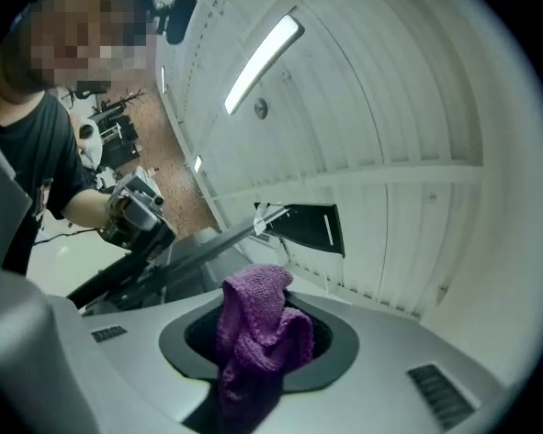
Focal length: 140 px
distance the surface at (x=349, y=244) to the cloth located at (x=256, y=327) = 1.90m
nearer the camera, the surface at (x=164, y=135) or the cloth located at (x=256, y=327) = the cloth located at (x=256, y=327)
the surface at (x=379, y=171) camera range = 0.94m
